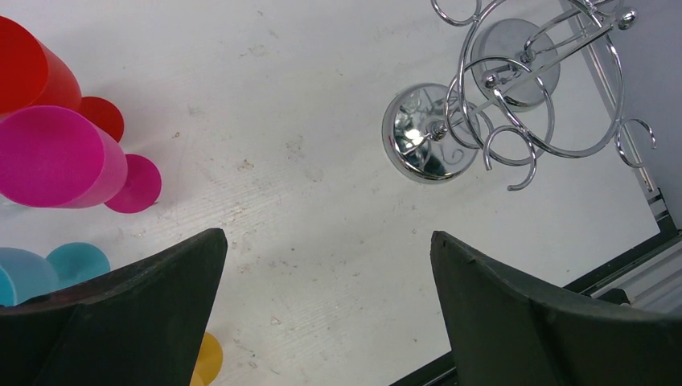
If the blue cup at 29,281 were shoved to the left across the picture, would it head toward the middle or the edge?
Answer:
the edge
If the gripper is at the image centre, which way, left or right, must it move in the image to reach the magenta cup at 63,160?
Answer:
left
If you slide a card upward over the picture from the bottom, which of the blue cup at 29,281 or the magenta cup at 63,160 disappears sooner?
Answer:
the blue cup
